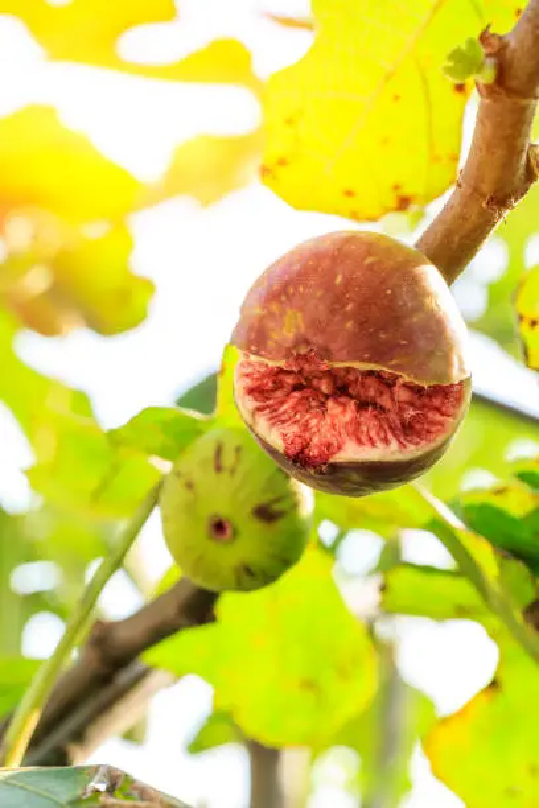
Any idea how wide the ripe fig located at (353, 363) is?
Roughly 5.3 cm.
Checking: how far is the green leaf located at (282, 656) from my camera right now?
Depth: 47.4 cm.
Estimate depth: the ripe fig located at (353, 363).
It's 33.5 cm away.
